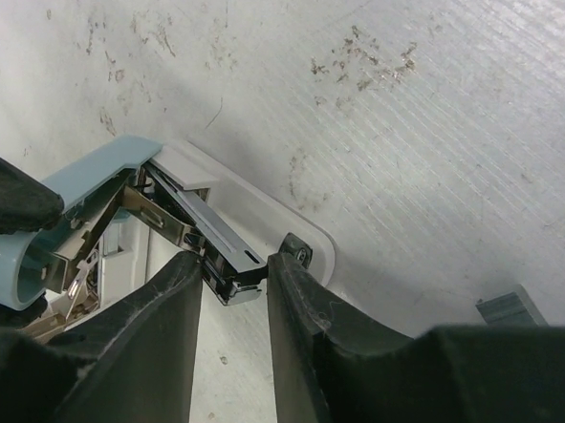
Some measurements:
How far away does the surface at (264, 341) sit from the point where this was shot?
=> 8 inches.
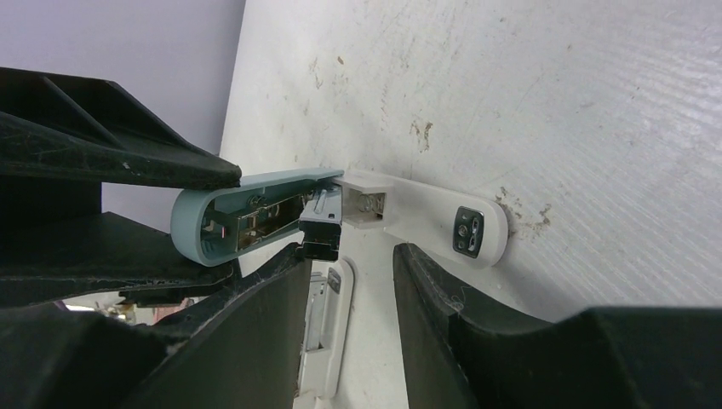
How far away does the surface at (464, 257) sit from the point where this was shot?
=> 6 inches.
